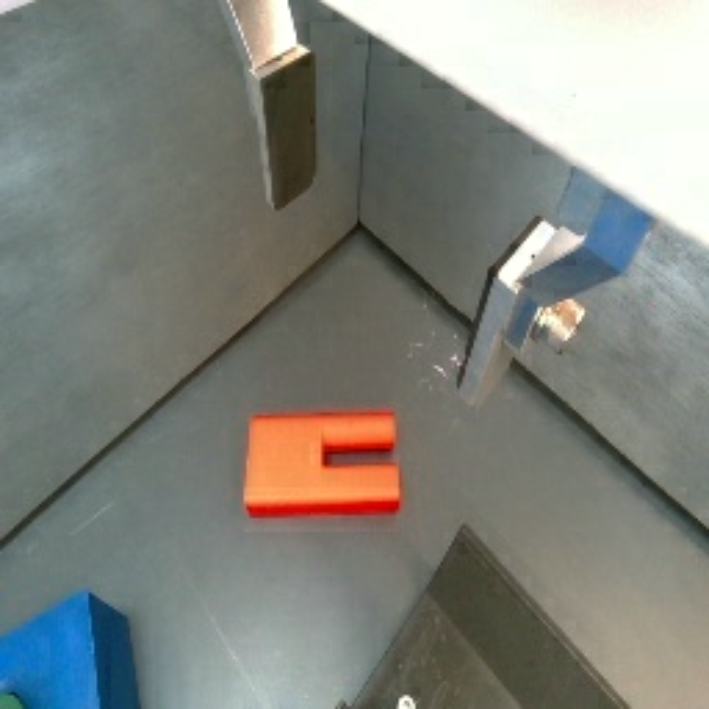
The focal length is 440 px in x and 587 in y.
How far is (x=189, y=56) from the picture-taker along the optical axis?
32.3 cm

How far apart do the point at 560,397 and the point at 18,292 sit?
14.79 inches

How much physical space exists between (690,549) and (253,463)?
0.946 feet

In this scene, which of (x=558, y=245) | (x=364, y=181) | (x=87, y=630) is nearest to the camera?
(x=558, y=245)

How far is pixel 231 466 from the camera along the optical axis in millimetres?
308

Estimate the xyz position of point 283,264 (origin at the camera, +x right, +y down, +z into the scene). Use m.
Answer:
(-0.053, -0.059, 0.370)

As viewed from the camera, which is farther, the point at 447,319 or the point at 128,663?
the point at 447,319

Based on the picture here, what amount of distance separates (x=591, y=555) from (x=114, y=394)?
0.334 meters

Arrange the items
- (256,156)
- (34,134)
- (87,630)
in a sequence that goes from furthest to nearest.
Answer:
(256,156)
(34,134)
(87,630)

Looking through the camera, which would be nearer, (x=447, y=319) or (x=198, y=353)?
(x=198, y=353)

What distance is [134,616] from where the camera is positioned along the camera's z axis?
265 mm

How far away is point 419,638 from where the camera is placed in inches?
9.90

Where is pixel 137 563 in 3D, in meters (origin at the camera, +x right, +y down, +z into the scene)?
(-0.136, 0.100, 0.279)

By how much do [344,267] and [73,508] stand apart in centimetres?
25.3

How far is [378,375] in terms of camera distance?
342mm

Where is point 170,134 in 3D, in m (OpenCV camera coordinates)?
(-0.130, -0.124, 0.319)

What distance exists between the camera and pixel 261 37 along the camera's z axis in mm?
148

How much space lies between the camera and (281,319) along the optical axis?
1.206 ft

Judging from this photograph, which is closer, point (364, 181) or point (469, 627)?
point (469, 627)

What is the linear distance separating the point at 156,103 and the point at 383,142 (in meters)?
0.190

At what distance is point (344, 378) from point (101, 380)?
0.176 metres

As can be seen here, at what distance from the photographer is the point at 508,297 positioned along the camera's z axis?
0.363 feet

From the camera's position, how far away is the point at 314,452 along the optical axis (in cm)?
29.1
